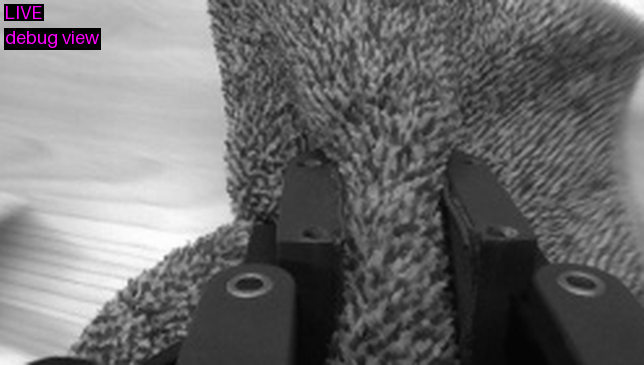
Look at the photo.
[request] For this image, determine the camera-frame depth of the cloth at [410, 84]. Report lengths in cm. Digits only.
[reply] 9.0
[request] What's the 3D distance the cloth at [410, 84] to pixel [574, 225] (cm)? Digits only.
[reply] 6.2
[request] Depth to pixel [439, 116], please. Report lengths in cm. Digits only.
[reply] 9.0
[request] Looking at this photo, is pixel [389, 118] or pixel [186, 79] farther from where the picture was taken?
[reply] pixel [186, 79]
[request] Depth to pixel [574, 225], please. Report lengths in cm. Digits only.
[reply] 12.7
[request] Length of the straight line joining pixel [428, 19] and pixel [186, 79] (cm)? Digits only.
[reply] 13.4
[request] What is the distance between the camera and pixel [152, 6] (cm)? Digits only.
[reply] 23.3
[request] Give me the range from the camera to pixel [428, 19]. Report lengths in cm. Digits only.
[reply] 9.3
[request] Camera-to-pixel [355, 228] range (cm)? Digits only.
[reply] 8.5
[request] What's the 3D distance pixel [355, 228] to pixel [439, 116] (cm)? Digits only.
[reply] 2.3
